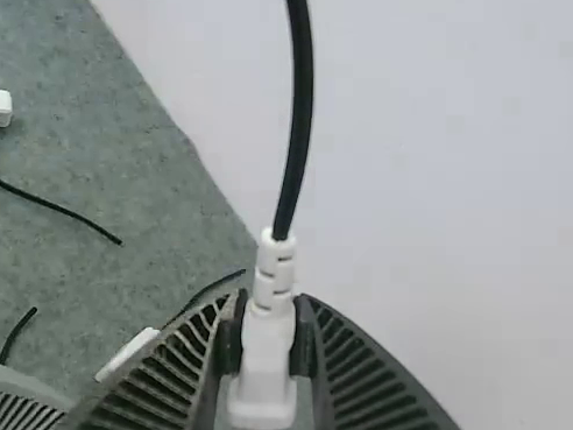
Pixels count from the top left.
the spot at 507,237 depth estimate (centimetres):
41.5
the spot at 315,225 depth estimate (centimetres):
52.1
the spot at 440,42 depth estimate (centimetres):
40.4
the spot at 104,407 depth estimate (centimetres):
8.7
the spot at 92,245 depth estimate (centimetres):
45.1
the spot at 544,182 depth estimate (centimetres):
38.9
distance the spot at 507,237 to the spot at 82,174 (centimetres):
37.0
the spot at 82,174 range from camera (centimetres):
48.0
